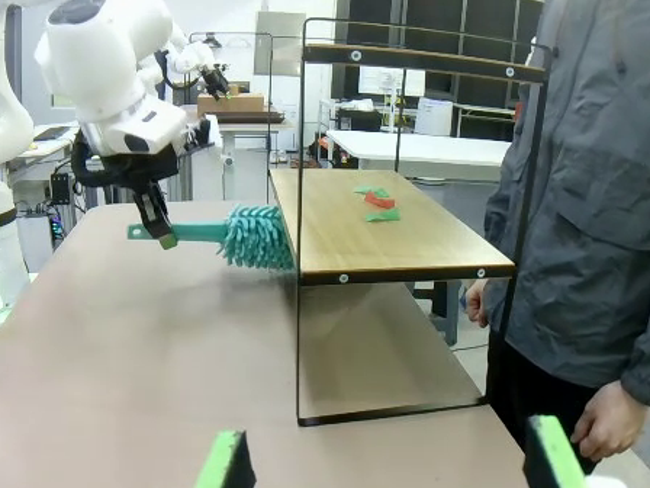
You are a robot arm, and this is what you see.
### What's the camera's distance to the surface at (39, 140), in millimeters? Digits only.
2567

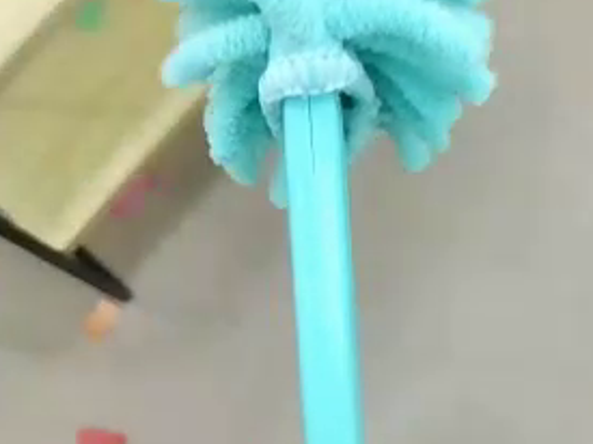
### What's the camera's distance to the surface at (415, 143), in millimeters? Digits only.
136

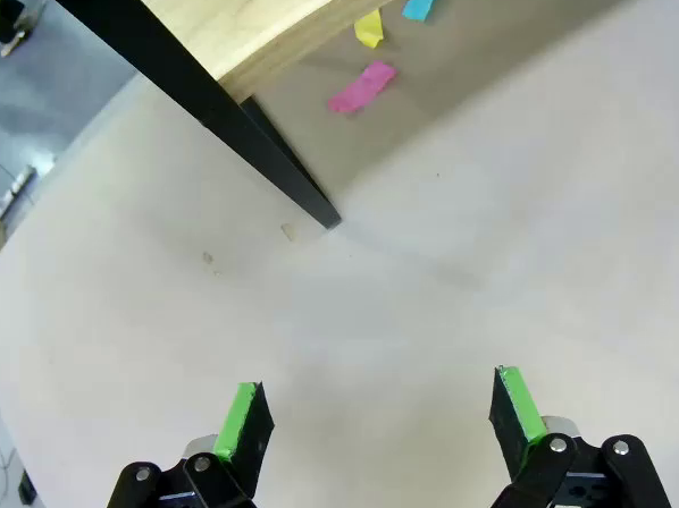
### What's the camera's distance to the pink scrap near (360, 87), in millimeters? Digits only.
267

